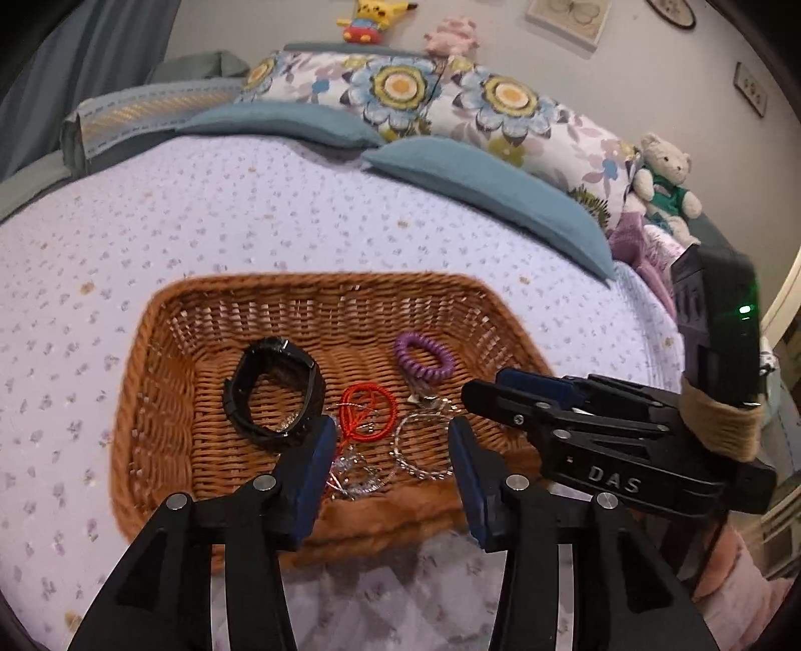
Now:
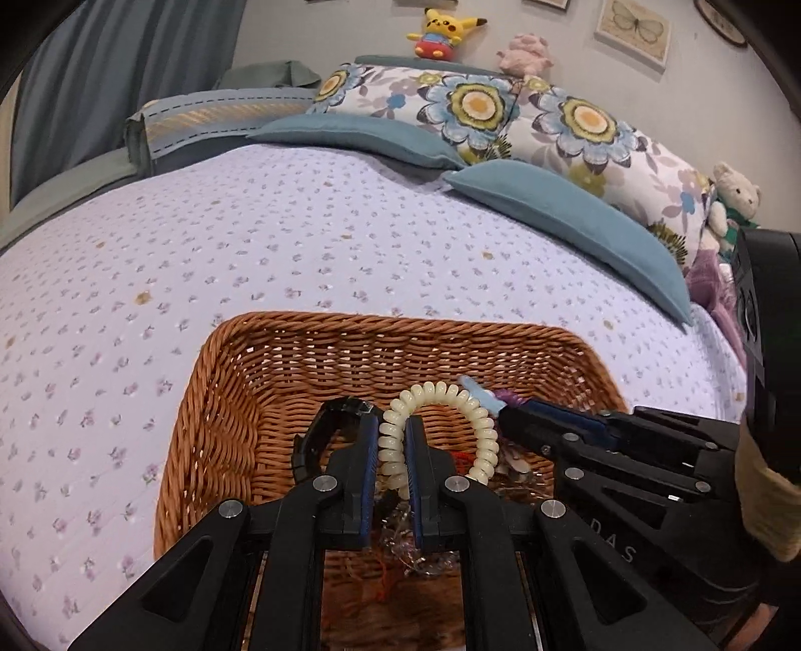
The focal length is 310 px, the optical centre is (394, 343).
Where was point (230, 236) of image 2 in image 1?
[162, 224]
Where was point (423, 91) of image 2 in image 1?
[348, 76]
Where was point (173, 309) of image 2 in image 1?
[115, 293]
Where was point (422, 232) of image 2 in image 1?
[340, 207]
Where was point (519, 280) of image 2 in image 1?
[433, 244]
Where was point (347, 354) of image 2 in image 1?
[266, 309]
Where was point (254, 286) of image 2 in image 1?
[185, 265]
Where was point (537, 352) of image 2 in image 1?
[441, 297]
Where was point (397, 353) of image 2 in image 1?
[309, 304]
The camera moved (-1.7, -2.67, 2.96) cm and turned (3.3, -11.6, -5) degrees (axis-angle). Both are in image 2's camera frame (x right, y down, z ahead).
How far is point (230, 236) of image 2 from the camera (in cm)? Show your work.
Same point in image 1: (162, 224)
Lens distortion: too large to triangulate
Depth by eye: about 35.8 cm
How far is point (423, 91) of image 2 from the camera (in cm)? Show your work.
Same point in image 1: (348, 76)
Lens distortion: too large to triangulate
Depth by eye: about 68.4 cm
